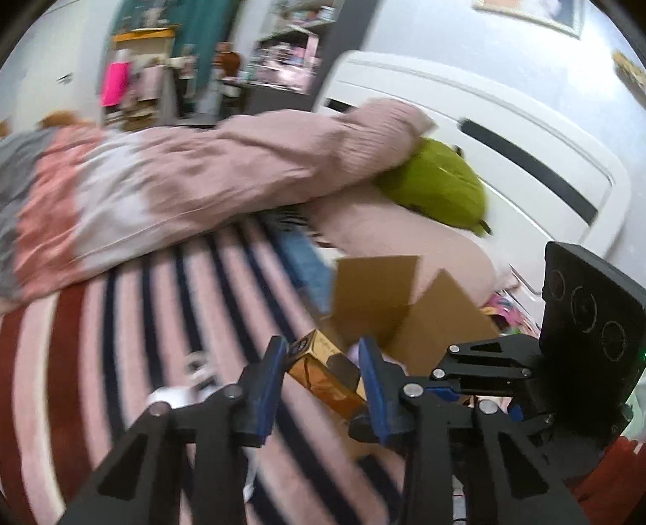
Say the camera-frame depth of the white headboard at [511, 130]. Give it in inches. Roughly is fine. 22 inches
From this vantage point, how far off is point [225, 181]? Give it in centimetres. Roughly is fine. 43 centimetres
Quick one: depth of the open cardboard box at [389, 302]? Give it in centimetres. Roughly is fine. 32 centimetres
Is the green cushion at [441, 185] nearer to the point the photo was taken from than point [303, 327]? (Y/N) N
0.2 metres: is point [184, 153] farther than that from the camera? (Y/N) Y
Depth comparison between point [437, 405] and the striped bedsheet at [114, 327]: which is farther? the striped bedsheet at [114, 327]
